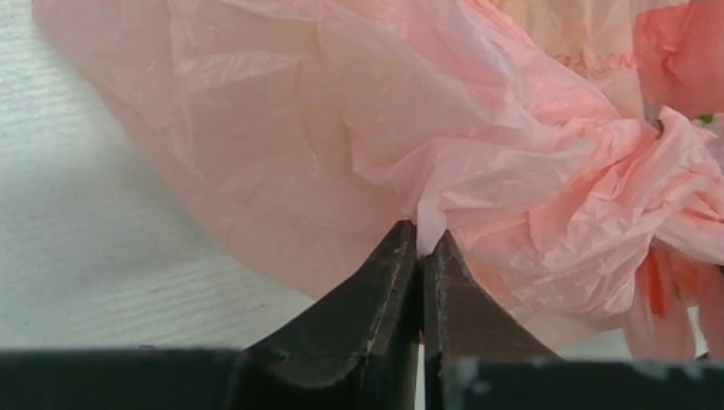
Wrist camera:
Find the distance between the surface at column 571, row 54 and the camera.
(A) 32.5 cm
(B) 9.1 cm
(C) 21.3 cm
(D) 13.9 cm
(C)
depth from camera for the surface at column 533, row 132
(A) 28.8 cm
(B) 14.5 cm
(B)
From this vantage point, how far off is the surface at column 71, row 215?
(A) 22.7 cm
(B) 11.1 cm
(A)
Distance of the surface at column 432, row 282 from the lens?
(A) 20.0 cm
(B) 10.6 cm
(B)
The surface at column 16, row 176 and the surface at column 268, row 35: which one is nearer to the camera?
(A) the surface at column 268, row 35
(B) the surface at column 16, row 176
(A)
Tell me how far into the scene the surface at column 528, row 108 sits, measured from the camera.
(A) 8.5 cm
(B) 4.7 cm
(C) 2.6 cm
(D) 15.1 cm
(D)
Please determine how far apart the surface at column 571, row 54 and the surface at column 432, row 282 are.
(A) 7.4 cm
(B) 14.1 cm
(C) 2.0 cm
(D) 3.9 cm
(B)
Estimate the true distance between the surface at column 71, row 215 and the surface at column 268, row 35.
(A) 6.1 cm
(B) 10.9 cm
(B)
